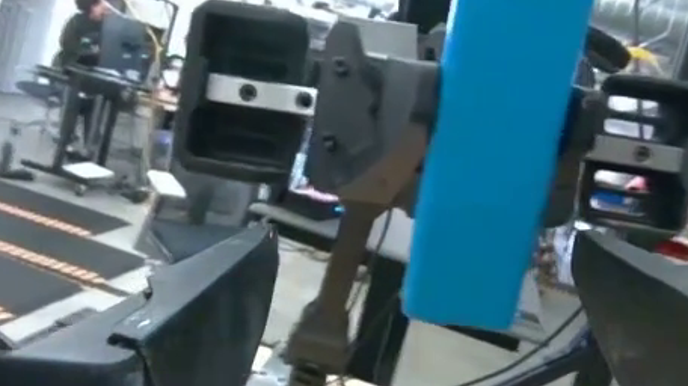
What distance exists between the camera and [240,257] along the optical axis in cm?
9.2

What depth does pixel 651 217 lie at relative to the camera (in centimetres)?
17.5

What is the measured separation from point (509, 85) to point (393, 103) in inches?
1.23

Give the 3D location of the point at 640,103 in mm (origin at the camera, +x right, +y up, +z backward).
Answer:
(113, 34, -174)

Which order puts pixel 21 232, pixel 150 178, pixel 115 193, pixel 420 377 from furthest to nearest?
pixel 115 193 > pixel 21 232 > pixel 420 377 > pixel 150 178

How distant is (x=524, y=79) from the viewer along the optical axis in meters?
0.089

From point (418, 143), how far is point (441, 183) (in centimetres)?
1.3

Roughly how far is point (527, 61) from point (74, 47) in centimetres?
447.0

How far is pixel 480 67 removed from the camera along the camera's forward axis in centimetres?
9.0

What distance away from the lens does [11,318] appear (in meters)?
2.257

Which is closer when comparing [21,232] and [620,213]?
[620,213]

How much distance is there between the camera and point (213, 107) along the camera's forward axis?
0.598ft

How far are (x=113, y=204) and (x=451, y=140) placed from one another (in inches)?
168.90

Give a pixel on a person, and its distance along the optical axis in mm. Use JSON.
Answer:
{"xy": [88, 35], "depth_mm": 3859}

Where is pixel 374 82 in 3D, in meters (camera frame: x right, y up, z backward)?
(0.010, 0.034, -0.148)

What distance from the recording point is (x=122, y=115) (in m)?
4.244

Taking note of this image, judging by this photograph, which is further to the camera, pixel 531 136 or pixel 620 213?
pixel 620 213

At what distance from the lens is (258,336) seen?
10.0 centimetres
